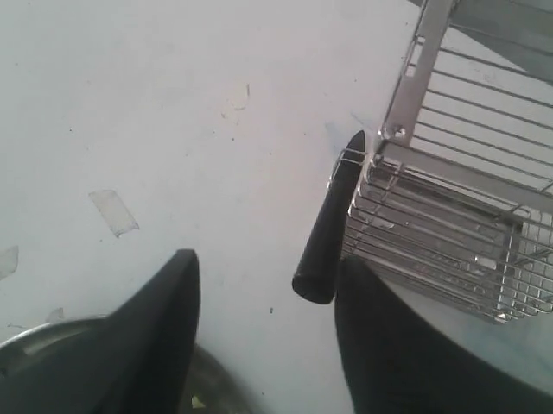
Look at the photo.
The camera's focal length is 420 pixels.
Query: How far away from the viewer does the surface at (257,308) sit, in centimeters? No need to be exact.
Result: 35 centimeters from the camera.
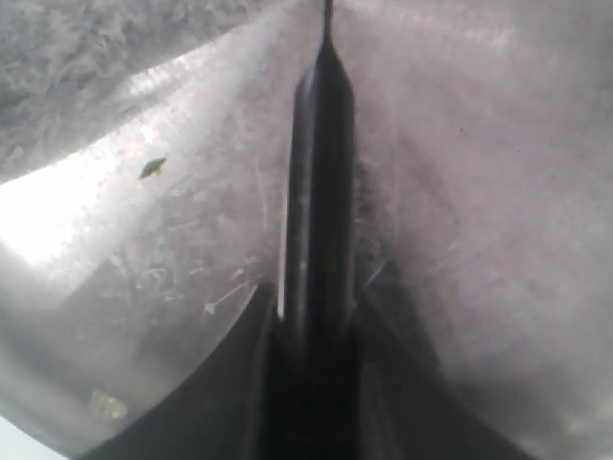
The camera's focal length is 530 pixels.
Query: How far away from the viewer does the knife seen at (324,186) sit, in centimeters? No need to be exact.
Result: 11 centimeters from the camera.
